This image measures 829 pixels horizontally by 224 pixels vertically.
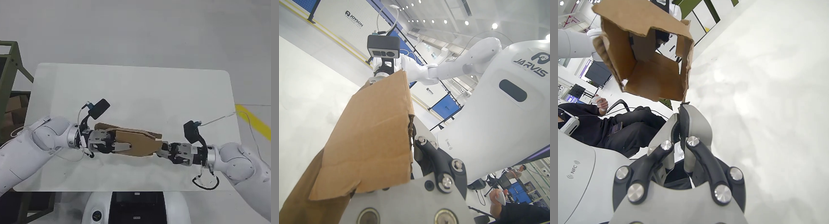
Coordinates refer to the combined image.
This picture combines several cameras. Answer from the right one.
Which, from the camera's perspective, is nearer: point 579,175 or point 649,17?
point 649,17

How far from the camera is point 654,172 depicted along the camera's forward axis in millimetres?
69

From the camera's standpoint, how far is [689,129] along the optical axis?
0.094 meters

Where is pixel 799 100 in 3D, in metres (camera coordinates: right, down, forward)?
(0.210, -0.023, 0.232)

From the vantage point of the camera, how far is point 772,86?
27.7 cm

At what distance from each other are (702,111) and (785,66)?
0.245 meters

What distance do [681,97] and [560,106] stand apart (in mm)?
1109

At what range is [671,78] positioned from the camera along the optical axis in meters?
0.166

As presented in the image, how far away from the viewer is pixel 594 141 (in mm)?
762

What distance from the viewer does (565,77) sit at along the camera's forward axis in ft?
13.112

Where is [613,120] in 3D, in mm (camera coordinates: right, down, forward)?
(-663, 70, 880)

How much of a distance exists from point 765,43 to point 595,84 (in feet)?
21.230

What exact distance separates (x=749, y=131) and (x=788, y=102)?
98mm

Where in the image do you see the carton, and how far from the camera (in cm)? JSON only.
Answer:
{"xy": [653, 74], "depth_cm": 15.6}

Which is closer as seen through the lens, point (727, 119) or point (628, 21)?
point (628, 21)

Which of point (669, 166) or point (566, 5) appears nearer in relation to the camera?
point (669, 166)

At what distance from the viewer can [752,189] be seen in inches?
8.60

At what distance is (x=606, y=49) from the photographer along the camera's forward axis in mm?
82
